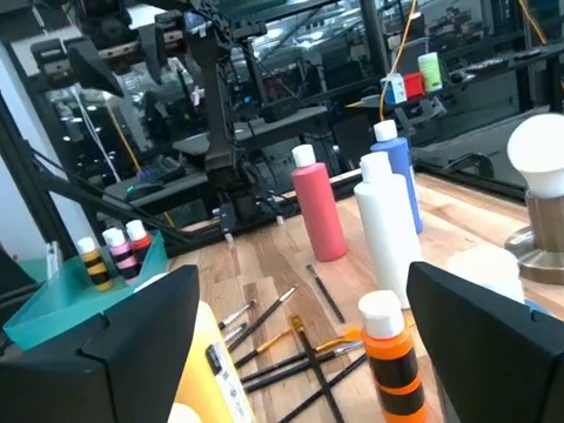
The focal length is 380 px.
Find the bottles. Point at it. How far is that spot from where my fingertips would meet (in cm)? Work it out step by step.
Where the fingertips would meet: pixel (312, 277), depth ≈ 10.9 cm
Bottles: pixel (319, 212), depth ≈ 52.8 cm
Ahead = object depth − fingertip depth = 52.8 − 10.9 = 41.9 cm
Right of the fingertips ≈ 5.0 cm
Down from the fingertips ≈ -1.9 cm
Total distance = √(ahead² + right² + down²) = √(41.9² + 5.0² + (-1.9)²) = 42.2 cm
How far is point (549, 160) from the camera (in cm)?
34.3
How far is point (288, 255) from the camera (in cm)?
61.2
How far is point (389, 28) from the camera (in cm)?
323.4
